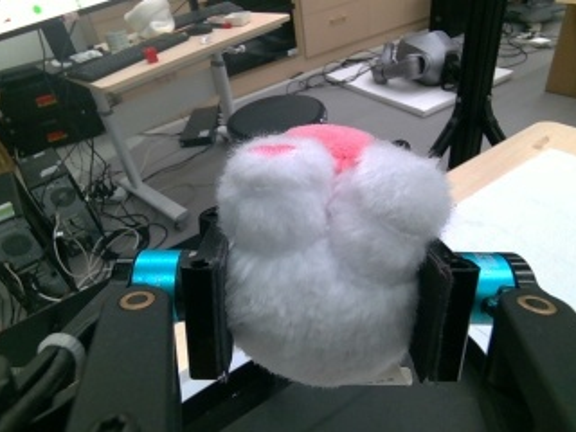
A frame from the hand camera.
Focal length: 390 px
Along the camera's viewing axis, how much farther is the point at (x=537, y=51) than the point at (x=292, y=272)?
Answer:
2.43 m
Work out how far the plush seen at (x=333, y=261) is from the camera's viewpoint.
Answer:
0.08 m
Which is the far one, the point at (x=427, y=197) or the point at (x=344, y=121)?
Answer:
the point at (x=344, y=121)
